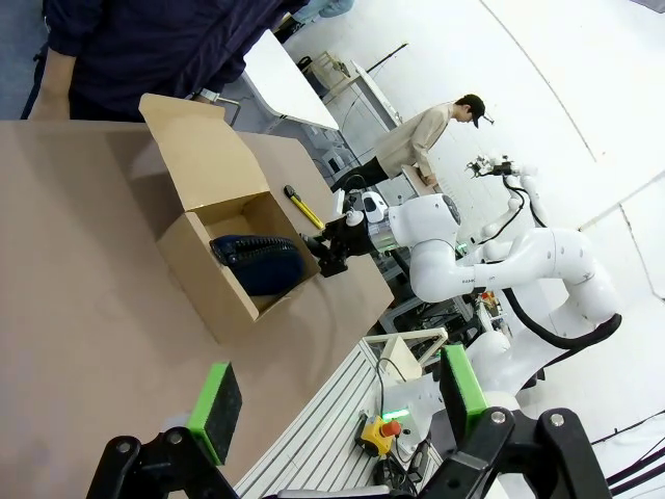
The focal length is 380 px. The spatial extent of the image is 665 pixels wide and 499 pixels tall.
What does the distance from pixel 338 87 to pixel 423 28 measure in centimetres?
123.9

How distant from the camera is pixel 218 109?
668 mm

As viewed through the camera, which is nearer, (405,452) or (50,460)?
(50,460)

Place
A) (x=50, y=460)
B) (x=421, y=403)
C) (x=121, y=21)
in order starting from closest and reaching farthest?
1. (x=50, y=460)
2. (x=121, y=21)
3. (x=421, y=403)

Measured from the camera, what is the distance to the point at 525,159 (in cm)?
366.5

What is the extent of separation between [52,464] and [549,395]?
3.941 meters

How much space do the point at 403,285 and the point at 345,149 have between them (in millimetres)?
2036

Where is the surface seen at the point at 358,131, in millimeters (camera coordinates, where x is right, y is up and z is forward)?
(309, 1457, 4282)

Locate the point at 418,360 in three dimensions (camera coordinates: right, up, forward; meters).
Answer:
(0.392, -0.481, 1.656)

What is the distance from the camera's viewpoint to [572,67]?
3142 millimetres

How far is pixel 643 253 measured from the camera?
10.720 feet

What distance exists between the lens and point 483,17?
338.1 cm

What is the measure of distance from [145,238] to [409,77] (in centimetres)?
412.5

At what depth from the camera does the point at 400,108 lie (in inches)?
160.41

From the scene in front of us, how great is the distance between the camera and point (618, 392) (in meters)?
2.482

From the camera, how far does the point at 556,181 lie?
11.720 feet

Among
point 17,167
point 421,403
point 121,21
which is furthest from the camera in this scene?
point 421,403

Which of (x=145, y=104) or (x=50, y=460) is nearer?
(x=50, y=460)

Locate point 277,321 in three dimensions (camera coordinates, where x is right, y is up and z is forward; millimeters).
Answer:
(-100, -121, 674)

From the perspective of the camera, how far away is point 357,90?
13.580 ft

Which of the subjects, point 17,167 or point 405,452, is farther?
point 405,452

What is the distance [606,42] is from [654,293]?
9.621 feet

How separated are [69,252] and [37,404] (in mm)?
200
